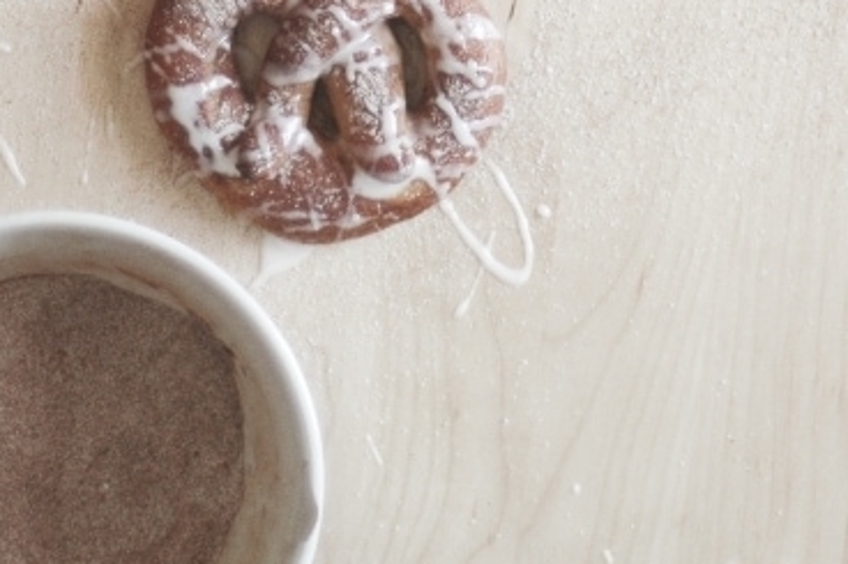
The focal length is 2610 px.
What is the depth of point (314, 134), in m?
0.834
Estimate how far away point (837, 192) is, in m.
0.843
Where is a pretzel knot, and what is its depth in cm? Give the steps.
Position in the image: (323, 86)
Edges: (144, 54), (503, 109)
Span in the image = √((503 - 144)² + (109 - 54)²) = 363 px
Actual span ≈ 11.5 cm
Depth = focal length · actual span / span in the image = 2610 · 11.5 / 363 = 82.7 cm
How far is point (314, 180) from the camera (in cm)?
82.2
